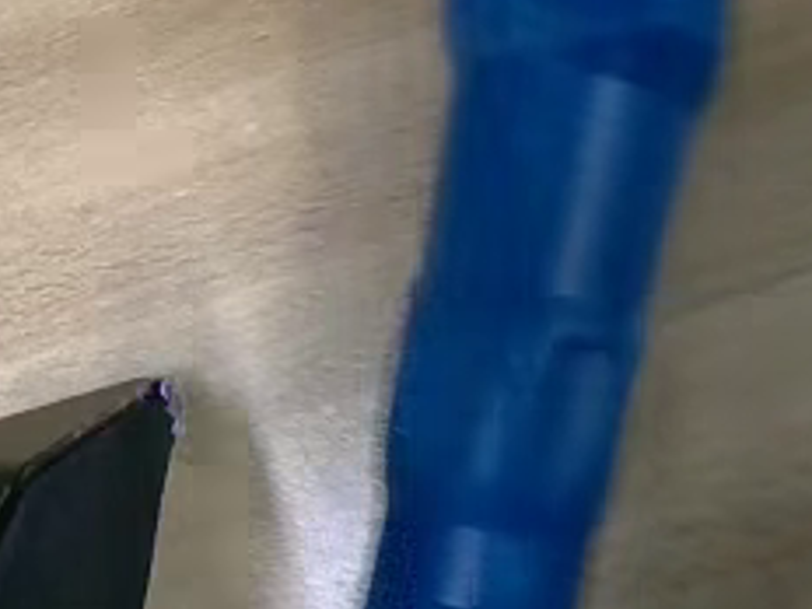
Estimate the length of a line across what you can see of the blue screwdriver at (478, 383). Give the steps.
Physical size ≈ 1.6 cm
Edge pixels: (395, 368), (626, 412)
Size in pixels = √((626 − 395)² + (412 − 368)²) = 235 px
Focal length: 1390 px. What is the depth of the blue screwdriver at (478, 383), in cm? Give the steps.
Distance from the camera = focal length × physical size / size in pixels = 1390 × 1.6 / 235 = 9.5 cm
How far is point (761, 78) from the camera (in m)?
0.11
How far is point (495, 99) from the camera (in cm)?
9.4
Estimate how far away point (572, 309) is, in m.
0.09
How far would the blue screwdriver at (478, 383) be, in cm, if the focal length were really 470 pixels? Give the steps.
Distance from the camera = focal length × physical size / size in pixels = 470 × 1.6 / 235 = 3.2 cm
